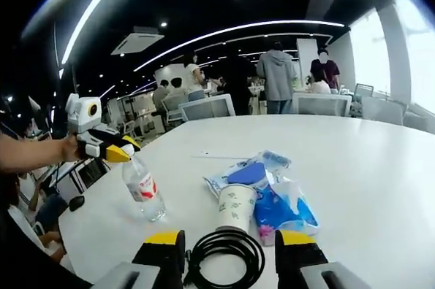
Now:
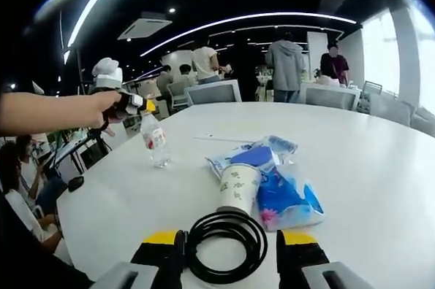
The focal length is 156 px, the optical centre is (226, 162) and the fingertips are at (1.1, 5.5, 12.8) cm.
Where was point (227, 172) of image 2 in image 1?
[224, 192]
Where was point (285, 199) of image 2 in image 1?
[280, 215]
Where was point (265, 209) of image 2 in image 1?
[262, 225]
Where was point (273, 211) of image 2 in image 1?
[270, 227]
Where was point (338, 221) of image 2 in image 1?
[332, 230]
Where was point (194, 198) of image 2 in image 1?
[194, 218]
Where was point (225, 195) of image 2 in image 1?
[224, 215]
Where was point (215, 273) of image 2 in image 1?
[217, 287]
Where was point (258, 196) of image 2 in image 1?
[254, 213]
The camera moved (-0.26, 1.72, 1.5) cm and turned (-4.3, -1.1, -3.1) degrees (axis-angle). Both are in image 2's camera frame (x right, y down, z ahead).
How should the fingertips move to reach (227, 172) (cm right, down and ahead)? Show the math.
Match in image 1: (224, 192)
Lens distortion: small
Without the rotation = (224, 192) rotated by (4.3, 1.1, 3.1) degrees = (226, 180)
Disparity in y = 180 - 172 = 8 px, too small to triangulate
Depth by eye ~ 26.6 cm
Right of the camera = (x - centre x) * depth / focal length = (227 - 226) * 26.6 / 156 = 0.2 cm
Down from the camera = (y - centre y) * depth / focal length = (172 - 162) * 26.6 / 156 = 1.7 cm
From the fingertips = (right, down, depth) - fingertips = (0.2, 1.7, 26.6) - (1.1, 5.5, 12.8) = (-0.9, -3.8, 13.8) cm
If I closed now, would that point be between the fingertips? no
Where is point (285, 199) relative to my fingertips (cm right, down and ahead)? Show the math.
Match in image 1: (280, 215)
Lens distortion: small
Without the rotation = (280, 215) rotated by (4.3, 1.1, 3.1) degrees = (279, 205)
Disparity in x = 279 - 285 = -6 px, too small to triangulate
Depth by eye ~ 22.9 cm
Right of the camera ~ 9.4 cm
Down from the camera ~ 5.8 cm
From the fingertips = (right, down, depth) - fingertips = (9.4, 5.8, 22.9) - (1.1, 5.5, 12.8) = (8.3, 0.3, 10.1) cm
If I closed now, would that point be between the fingertips? no
